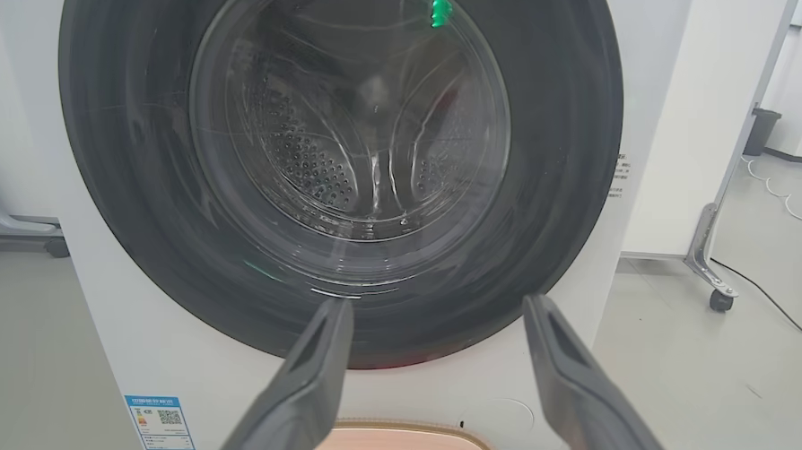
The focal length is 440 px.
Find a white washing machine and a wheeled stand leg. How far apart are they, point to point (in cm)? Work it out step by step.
White washing machine: at (319, 86), depth: about 41.8 cm
Wheeled stand leg: at (722, 295), depth: about 102.9 cm
Difference across the image: about 83.0 cm
Depth difference = 102.9 - 41.8 = 61.1 cm
Total distance = sqrt(difference across the image^2 + depth difference^2) = sqrt(83.0^2 + 61.1^2) = 103.1 cm
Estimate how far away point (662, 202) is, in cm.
112.8
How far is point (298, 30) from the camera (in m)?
0.39
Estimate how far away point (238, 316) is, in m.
0.44
